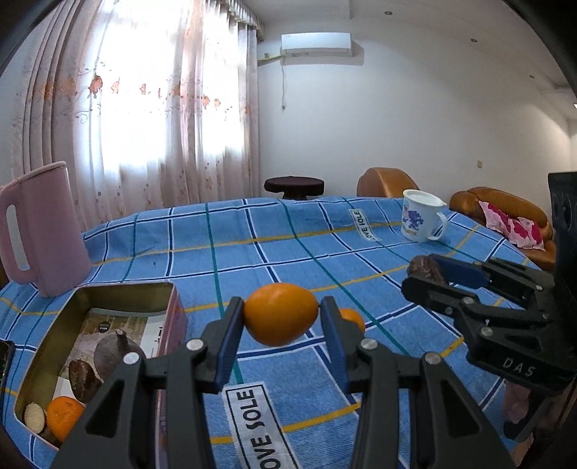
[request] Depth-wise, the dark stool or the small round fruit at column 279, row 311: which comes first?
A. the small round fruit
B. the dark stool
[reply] A.
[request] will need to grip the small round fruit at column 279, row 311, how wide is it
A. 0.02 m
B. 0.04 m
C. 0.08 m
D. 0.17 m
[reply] B.
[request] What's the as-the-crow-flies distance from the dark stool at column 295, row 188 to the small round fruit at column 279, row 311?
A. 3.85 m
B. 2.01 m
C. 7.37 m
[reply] B.
